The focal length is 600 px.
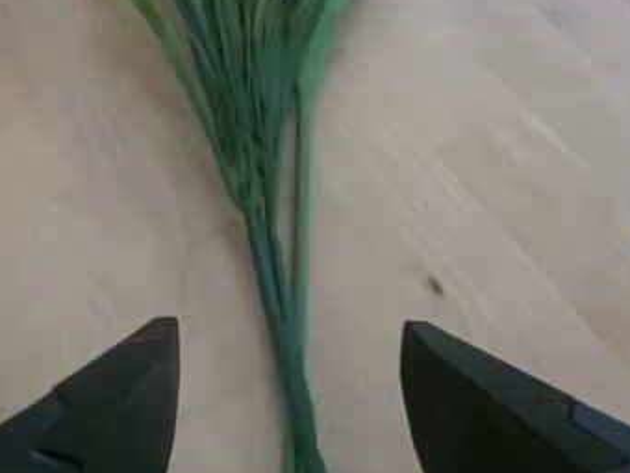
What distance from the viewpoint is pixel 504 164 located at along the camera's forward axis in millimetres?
223

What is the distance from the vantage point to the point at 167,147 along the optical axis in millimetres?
196

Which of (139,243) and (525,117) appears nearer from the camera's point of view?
(139,243)

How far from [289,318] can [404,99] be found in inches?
4.09

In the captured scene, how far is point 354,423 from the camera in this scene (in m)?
0.161

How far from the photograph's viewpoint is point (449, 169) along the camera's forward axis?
216 mm

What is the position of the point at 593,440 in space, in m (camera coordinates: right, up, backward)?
(0.029, -0.021, -0.067)

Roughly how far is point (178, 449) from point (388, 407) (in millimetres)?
57

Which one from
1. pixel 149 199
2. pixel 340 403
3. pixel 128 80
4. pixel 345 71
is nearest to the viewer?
pixel 340 403

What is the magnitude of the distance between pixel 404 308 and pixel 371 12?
135 millimetres

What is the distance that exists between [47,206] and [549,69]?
0.663 feet

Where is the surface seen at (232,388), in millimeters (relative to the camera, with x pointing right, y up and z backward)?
(-22, -41, -159)

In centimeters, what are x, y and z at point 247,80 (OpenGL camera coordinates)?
(-2.3, 5.2, -19.7)

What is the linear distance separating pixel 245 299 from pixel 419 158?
8.4 centimetres

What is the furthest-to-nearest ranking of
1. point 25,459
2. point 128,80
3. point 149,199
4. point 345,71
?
point 345,71
point 128,80
point 149,199
point 25,459

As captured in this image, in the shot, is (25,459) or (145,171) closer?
(25,459)

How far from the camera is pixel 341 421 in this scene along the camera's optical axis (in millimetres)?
161

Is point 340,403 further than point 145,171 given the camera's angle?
No

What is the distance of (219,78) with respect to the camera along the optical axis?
0.642ft

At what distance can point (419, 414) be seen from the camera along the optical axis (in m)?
0.099

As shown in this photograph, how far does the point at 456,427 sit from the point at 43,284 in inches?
4.86

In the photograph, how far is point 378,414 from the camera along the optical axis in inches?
6.47

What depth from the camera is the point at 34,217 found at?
6.77 inches
